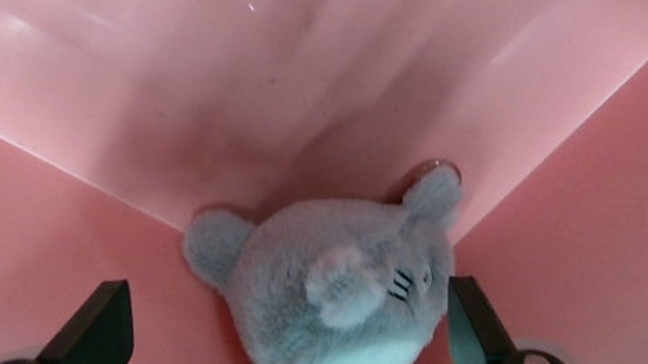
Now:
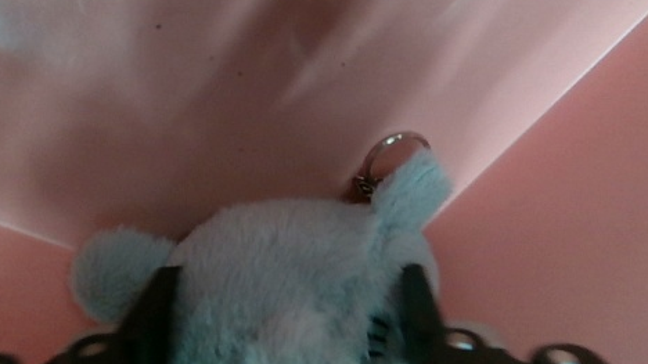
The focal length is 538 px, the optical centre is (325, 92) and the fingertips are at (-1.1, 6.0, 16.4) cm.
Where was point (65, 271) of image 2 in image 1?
[179, 241]
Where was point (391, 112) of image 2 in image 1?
[430, 146]
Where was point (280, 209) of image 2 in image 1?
[337, 201]
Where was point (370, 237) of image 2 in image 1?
[400, 222]
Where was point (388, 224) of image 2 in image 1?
[414, 216]
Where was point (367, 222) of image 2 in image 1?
[399, 213]
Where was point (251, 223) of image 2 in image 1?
[315, 206]
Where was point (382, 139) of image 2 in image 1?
[422, 164]
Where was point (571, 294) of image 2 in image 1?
[563, 283]
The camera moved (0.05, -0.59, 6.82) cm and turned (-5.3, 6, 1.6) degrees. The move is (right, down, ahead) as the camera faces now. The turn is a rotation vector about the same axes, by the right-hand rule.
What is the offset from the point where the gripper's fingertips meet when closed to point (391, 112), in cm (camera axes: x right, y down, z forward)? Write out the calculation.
Match in image 1: (430, 146)
Lens distortion: small
Corrected for the turn = (430, 146) rotated by (5.3, -6, -1.6) degrees = (373, 93)
Parallax in y = 93 - 112 = -19 px
Pixels from centre = 93 - 92 = 1 px
Depth = (focal length * move down - pixels from centre * move ahead) / parallax = (538 * (-0.59) - 1 * 6.82) / (-19) = (-317.42 - 6.82) / (-19) = -324.24 / (-19) = 17.1 cm
Right of the camera = (x - centre x) * depth / focal length = (391 - 325) * 17.1 / 538 = 2.1 cm
Down from the camera = (y - centre y) * depth / focal length = (112 - 92) * 17.1 / 538 = 0.6 cm
Offset = (right, down, depth) - fingertips = (2.1, 0.6, 17.1) - (-1.1, 6.0, 16.4) = (3.2, -5.4, 0.7) cm
Between the fingers? no
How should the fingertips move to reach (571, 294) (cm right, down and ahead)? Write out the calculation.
Match in image 1: (563, 283)
Lens distortion: small
Corrected for the turn = (563, 283) rotated by (5.3, -6, -1.6) degrees = (497, 217)
Parallax in y = 217 - 294 = -77 px
Pixels from centre = 217 - 92 = 125 px
Depth = (focal length * move down - pixels from centre * move ahead) / parallax = (538 * (-0.59) - 125 * 6.82) / (-77) = (-317.42 - 852.5) / (-77) = -1169.92 / (-77) = 15.2 cm
Right of the camera = (x - centre x) * depth / focal length = (571 - 325) * 15.2 / 538 = 7.0 cm
Down from the camera = (y - centre y) * depth / focal length = (294 - 92) * 15.2 / 538 = 5.7 cm
Offset = (right, down, depth) - fingertips = (7.0, 5.7, 15.2) - (-1.1, 6.0, 16.4) = (8.1, -0.3, -1.2) cm
Between the fingers? no
